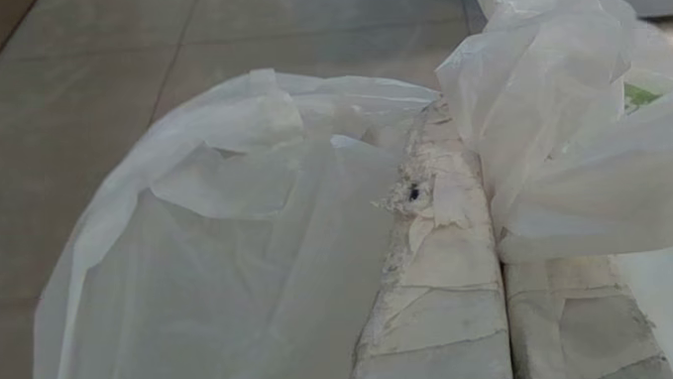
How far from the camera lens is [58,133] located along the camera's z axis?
1.240 meters

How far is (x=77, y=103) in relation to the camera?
50.96 inches

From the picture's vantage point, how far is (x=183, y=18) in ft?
4.770

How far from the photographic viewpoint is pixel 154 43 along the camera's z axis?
4.595ft

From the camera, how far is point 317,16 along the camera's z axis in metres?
1.382

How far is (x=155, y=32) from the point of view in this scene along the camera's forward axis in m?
1.431

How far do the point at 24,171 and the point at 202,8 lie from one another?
1.721 ft

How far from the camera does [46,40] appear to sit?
1477 millimetres

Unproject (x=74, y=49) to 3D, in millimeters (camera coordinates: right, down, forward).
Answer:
(-550, -301, 1433)

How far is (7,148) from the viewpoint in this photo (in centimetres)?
123.6

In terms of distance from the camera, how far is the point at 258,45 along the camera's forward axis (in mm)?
1337

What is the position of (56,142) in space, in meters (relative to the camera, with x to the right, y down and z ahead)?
(-0.497, -0.087, 1.223)

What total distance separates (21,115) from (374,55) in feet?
2.222

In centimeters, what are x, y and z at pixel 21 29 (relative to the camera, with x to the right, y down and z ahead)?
(-70.1, -36.3, 152.7)

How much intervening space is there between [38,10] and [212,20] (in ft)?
1.474
